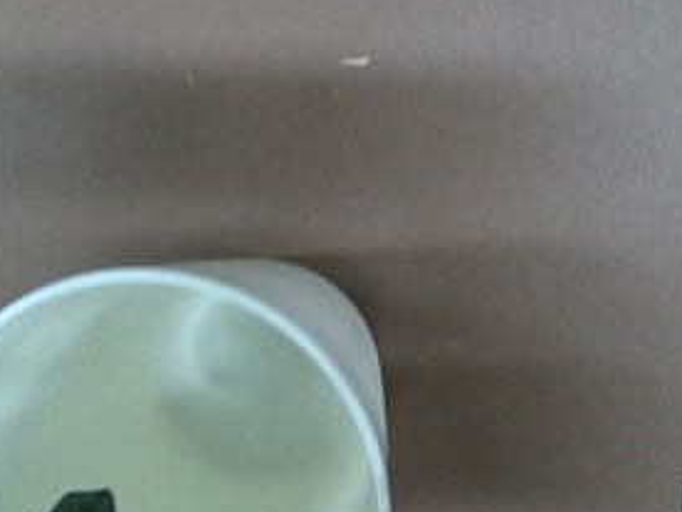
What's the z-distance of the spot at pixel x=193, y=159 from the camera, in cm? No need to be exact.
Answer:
23 cm or so.
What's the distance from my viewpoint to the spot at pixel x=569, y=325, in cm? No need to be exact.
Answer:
Roughly 22 cm.
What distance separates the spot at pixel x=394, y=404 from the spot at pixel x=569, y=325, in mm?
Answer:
Straight line: 45 mm.
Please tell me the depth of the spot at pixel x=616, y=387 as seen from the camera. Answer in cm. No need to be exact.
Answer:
Looks like 22 cm.
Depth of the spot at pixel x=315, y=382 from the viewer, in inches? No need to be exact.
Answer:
9 in.
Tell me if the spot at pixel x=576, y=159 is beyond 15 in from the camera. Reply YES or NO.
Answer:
NO
